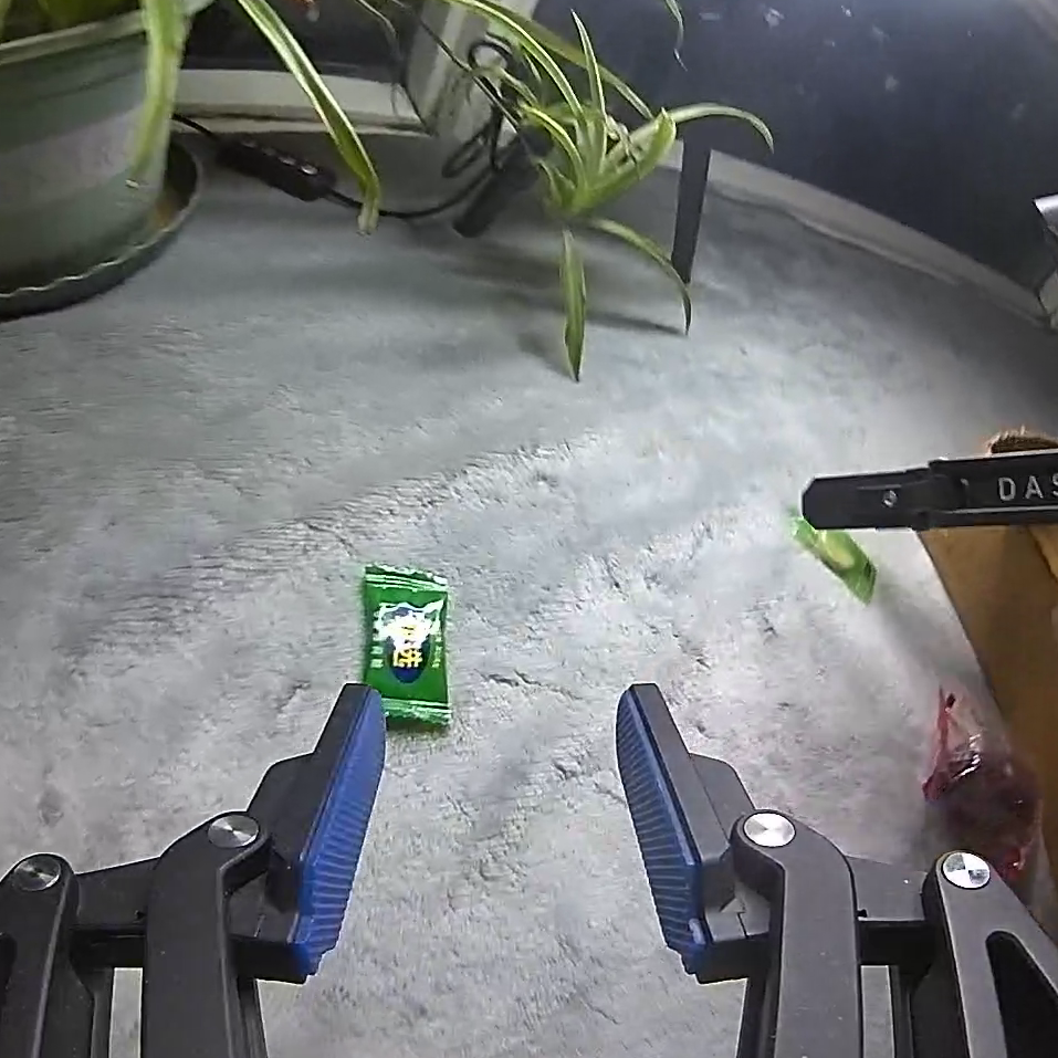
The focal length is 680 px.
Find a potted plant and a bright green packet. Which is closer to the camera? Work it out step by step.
Potted plant: pixel (25, 123), depth ≈ 15.4 cm
Bright green packet: pixel (406, 601), depth ≈ 19.8 cm
Compare the depths: 15.4 < 19.8
Closer to the camera: potted plant
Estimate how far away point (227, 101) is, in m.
0.325
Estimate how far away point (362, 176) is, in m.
0.164
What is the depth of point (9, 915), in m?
0.054
